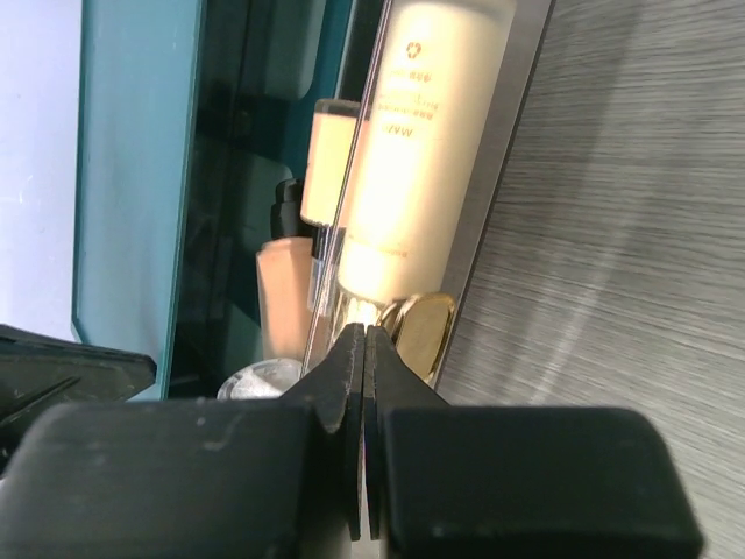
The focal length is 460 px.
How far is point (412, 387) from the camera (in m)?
0.09
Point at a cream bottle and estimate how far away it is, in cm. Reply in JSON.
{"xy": [444, 51], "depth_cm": 14.0}
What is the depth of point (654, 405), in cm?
21.2
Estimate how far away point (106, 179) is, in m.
0.33
